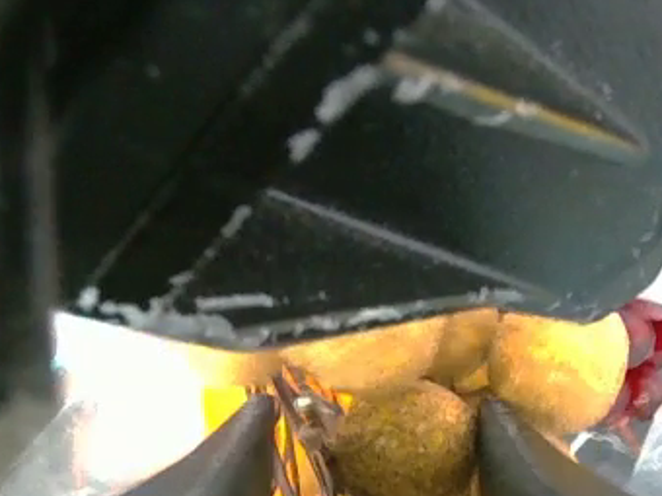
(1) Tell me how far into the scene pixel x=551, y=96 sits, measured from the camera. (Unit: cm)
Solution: 6.1 centimeters
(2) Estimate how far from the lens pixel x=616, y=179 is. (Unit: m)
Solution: 0.073 meters
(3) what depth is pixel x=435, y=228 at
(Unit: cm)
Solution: 6.9 centimeters
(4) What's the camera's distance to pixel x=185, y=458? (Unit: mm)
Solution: 110 millimeters
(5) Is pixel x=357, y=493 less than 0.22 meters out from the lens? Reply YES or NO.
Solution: YES
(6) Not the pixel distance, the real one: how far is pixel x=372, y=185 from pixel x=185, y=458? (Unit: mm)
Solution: 64 millimeters
